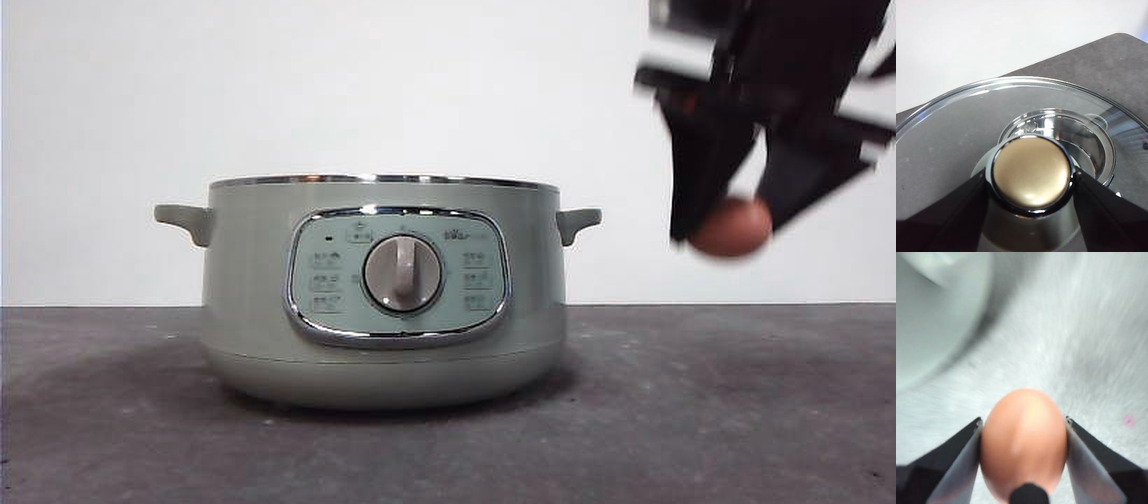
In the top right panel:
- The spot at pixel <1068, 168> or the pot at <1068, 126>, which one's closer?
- The spot at pixel <1068, 168> is closest.
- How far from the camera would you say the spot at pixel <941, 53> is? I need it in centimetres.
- It's 73.1 cm away.
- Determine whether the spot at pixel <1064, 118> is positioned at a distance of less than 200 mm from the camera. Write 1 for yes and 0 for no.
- 0
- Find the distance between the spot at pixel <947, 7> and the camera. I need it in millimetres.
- Estimated at 660 mm.
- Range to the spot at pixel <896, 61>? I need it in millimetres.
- The depth is 672 mm.
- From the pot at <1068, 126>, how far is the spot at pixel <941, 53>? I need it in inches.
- 18.0 in
